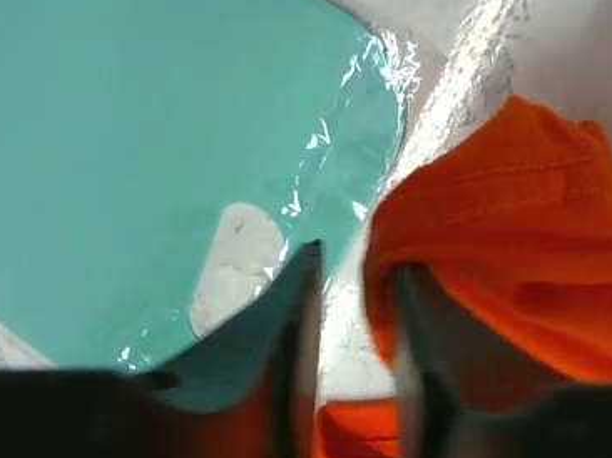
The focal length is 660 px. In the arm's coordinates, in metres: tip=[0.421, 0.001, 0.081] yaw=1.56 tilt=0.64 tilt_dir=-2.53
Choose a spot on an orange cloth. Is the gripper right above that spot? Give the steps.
Orange cloth: at (517, 219)
Going straight down, the gripper lands at: (443, 164)
Error right in the image ≈ 0.032 m
Error up in the image ≈ 0.003 m
Image right, in the arm's axes = (cos(yaw), sin(yaw)) = (cos(1.56), sin(1.56)) = (0.011, 1.000)
Image up, in the arm's axes = (-sin(yaw), cos(yaw)) = (-1.000, 0.011)
Move = error right * image right + error up * image up = 0.032 * (0.011, 1.000) + 0.003 * (-1.000, 0.011) = (-0.003, 0.032) m
Goal = tip + move = (0.421, 0.001) + (-0.003, 0.032) = (0.418, 0.033) m
Distance to move = sqrt((-0.003)^2 + 0.032^2) = 0.032 m
Lined up (within 0.02 m)? 0.032 >= 0.02, so no
